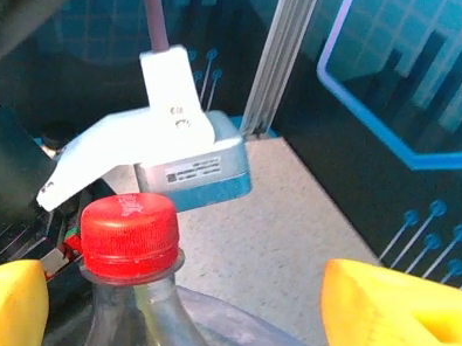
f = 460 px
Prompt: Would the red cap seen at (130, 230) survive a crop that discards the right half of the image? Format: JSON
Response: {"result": "yes"}

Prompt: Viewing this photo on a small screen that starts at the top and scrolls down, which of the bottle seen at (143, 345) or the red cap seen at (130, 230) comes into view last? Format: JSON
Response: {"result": "the bottle"}

